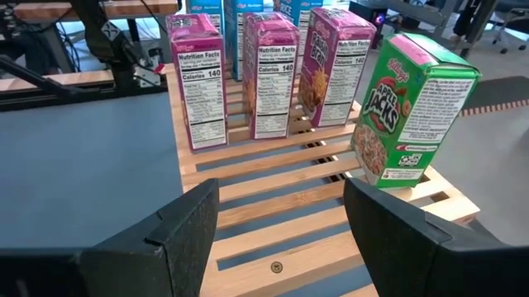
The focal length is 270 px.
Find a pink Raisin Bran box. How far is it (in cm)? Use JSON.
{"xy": [340, 33], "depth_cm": 25.0}
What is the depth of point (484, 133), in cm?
176.7
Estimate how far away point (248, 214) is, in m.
0.241
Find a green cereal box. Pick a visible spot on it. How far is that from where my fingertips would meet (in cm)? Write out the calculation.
Where the fingertips would meet: at (288, 193), depth ≈ 10.9 cm
Green cereal box: at (423, 82), depth ≈ 18.6 cm
Forward = object depth - fingertip depth = 18.6 - 10.9 = 7.7 cm
Right of the fingertips ≈ 10.2 cm
Down from the fingertips ≈ -6.4 cm
Distance = √(forward² + right² + down²) = √(7.7² + 10.2² + (-6.4)²) = 14.3 cm
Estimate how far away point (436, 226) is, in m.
0.067
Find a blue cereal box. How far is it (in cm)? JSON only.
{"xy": [300, 17], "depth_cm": 38.3}
